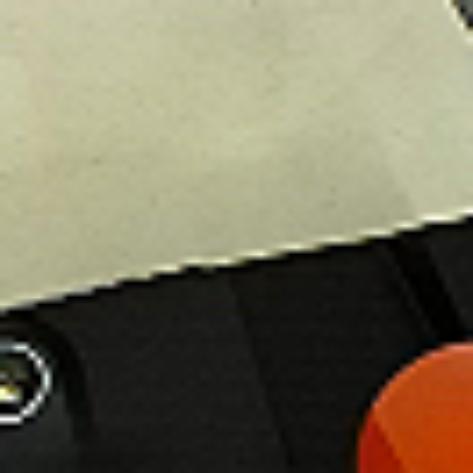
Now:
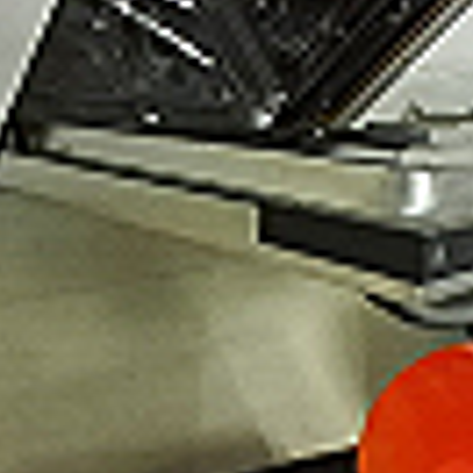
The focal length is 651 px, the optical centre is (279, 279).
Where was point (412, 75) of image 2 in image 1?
out of view
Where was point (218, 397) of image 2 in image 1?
[361, 168]
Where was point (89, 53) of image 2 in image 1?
out of view
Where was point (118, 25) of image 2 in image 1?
out of view
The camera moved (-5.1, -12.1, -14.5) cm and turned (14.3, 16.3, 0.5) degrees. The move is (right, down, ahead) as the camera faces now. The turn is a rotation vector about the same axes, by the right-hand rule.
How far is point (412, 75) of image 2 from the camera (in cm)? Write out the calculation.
Same point in image 1: out of view, so can't triangulate
Depth by eye ≈ 110.2 cm
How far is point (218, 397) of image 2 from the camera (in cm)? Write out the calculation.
Same point in image 1: (361, 168)
Lens distortion: small
Corrected for the turn = (361, 168) rotated by (-14.3, -16.3, -0.5) degrees = (173, 333)
Shift in y = 333 - 397 = -64 px
Pixels from centre = 333 - 279 = 54 px
Depth = (focal length · move down - pixels from centre · move ahead) / shift = (651 · (-12.1) - 54 · (-14.5)) / (-64) = (-7877.1 - (-783)) / (-64) = -7094.1 / (-64) = 110.8 cm
